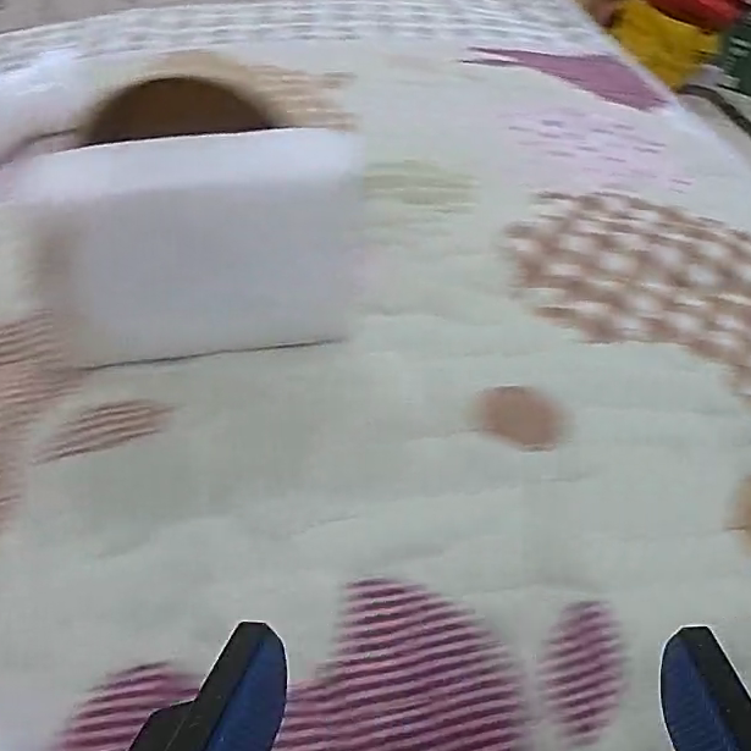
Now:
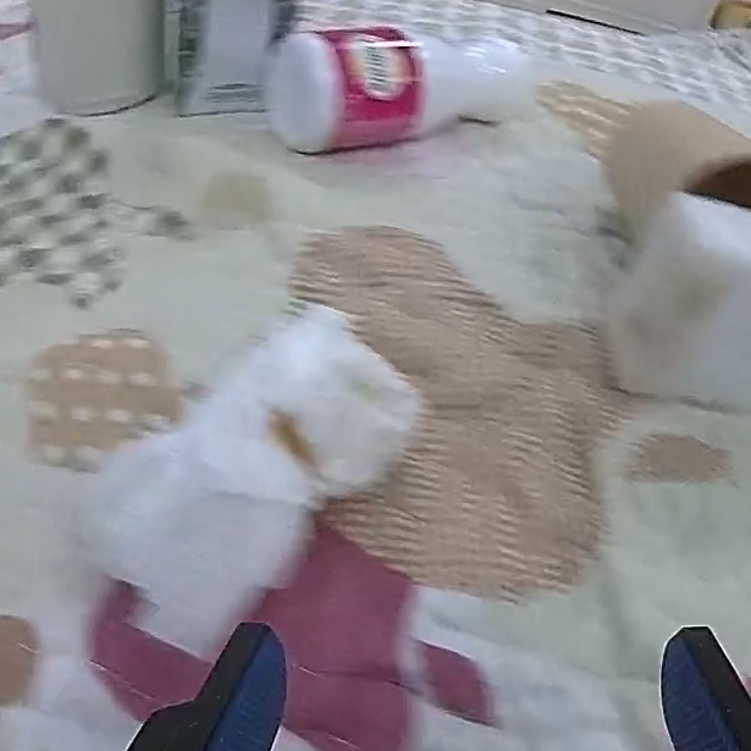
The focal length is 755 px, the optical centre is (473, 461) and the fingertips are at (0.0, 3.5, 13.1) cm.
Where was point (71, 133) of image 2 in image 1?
out of view
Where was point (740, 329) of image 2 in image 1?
[122, 268]
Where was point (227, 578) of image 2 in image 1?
out of view
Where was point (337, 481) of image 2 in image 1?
out of view
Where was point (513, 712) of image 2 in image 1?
out of view
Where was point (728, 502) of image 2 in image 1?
[153, 462]
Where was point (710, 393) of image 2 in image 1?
[148, 346]
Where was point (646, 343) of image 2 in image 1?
[65, 313]
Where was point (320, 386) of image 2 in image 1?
out of view
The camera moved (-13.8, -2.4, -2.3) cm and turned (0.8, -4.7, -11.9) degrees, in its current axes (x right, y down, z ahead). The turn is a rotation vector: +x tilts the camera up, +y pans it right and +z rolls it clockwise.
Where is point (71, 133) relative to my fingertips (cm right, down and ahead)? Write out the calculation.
Same point in image 1: out of view, so can't triangulate
Depth by eye ≈ 24.6 cm
Right of the camera ≈ -15.8 cm
Down from the camera ≈ -12.9 cm
From the fingertips = (right, down, depth) − fingertips = (-15.8, -12.9, 24.6) − (0.0, 3.5, 13.1) = (-15.8, -16.4, 11.5) cm
Is that point where the fingertips would close? no
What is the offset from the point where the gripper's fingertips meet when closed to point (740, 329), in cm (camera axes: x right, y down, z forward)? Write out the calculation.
Same point in image 1: (122, 268)
Lens distortion: too large to triangulate
Depth by eye ≈ 20.0 cm
Right of the camera ≈ 7.5 cm
Down from the camera ≈ -3.7 cm
From the fingertips = (right, down, depth) − fingertips = (7.5, -3.7, 20.0) − (0.0, 3.5, 13.1) = (7.5, -7.2, 6.9) cm
Is that point where the fingertips would close? no
